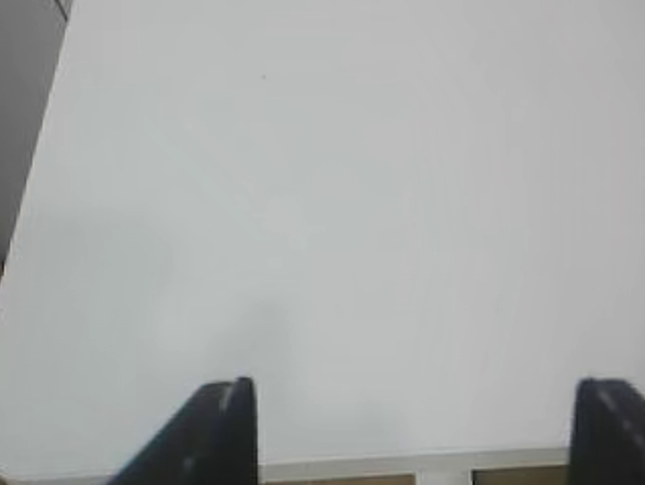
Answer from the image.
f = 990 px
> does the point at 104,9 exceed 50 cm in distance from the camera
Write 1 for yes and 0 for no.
0
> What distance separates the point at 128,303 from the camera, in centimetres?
30.9 cm
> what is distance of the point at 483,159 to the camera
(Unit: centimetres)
31.7 cm
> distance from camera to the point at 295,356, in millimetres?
289 mm
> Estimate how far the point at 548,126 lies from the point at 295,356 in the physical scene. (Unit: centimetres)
11.2 cm
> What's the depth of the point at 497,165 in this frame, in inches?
12.4 in
